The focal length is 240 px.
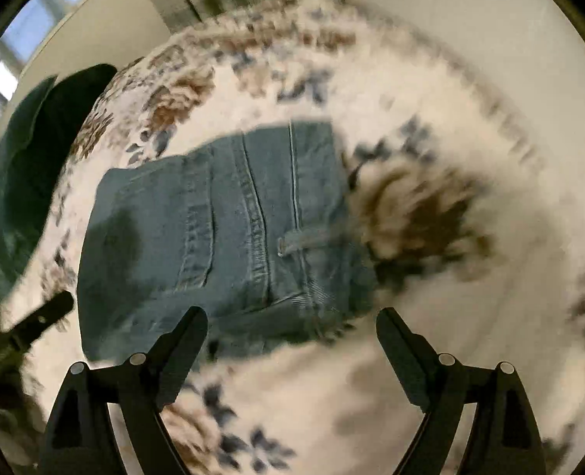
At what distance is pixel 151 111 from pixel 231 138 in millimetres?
331

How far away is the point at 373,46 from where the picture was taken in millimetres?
339

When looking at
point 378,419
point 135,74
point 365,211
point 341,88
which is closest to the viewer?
point 378,419

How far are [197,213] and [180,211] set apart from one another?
21 mm

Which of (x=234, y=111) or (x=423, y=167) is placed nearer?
(x=423, y=167)

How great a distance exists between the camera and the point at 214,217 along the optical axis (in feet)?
0.64

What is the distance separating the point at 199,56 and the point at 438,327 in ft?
2.33

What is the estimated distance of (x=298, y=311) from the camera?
0.16 m

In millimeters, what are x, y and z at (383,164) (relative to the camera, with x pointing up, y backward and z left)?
(80, -238, -99)

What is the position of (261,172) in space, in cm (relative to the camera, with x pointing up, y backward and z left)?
(5.8, -20.3, 2.7)

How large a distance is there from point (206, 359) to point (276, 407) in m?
0.08

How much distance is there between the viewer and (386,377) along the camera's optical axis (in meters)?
0.17

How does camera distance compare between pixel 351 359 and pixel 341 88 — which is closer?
pixel 351 359

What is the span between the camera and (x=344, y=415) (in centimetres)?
15.9

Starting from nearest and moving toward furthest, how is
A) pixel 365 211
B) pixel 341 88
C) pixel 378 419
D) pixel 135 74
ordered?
pixel 378 419
pixel 365 211
pixel 341 88
pixel 135 74

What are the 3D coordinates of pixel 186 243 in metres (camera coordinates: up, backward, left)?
(-0.005, -0.191, 0.091)

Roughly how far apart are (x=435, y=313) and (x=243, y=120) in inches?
12.99

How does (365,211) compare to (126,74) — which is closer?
(365,211)

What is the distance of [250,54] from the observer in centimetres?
38.5

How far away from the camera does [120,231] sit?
21.1 cm

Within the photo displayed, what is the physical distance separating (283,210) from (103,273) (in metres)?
0.21

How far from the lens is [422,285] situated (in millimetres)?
186

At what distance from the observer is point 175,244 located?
0.19 meters
